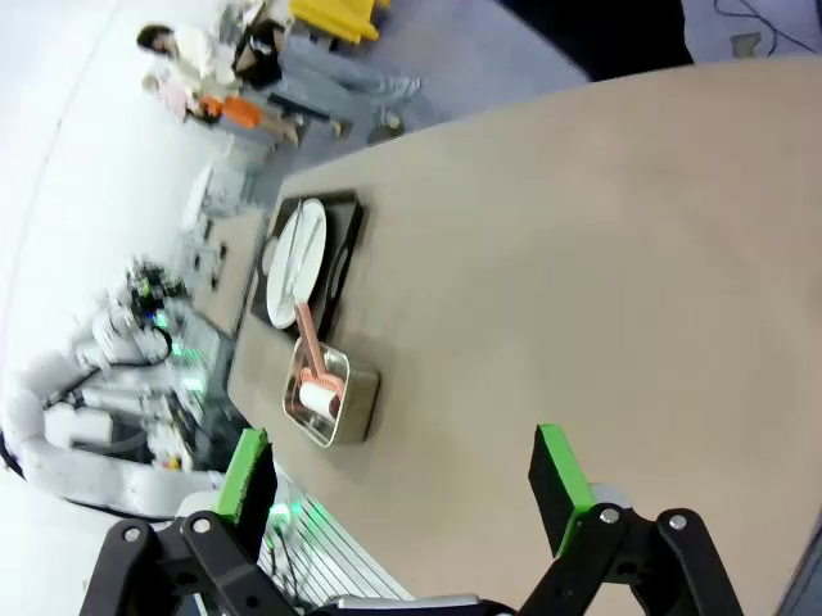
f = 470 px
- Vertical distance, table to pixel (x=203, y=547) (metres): 0.325
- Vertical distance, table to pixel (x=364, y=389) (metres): 0.027
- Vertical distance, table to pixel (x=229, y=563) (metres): 0.321
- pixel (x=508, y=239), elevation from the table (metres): 0.000
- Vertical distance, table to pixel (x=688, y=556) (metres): 0.251
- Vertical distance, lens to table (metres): 0.350
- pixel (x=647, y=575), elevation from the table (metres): 0.245
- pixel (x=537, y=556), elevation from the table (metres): 0.000
